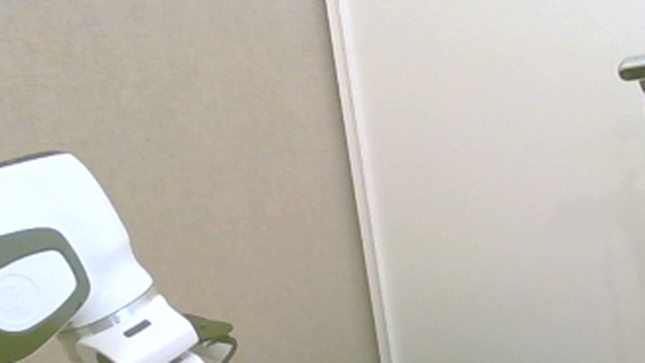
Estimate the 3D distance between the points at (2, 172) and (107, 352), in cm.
14.8
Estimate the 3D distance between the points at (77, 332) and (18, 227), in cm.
9.8
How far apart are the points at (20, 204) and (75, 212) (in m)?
0.04
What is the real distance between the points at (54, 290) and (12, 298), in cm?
2.9
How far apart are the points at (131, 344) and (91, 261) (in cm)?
7.0
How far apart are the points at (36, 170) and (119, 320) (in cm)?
12.6
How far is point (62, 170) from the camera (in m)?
0.58
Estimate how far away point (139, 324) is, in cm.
60.4
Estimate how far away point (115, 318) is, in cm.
60.2
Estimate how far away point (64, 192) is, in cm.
57.4
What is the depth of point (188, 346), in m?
0.60
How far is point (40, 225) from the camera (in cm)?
55.1
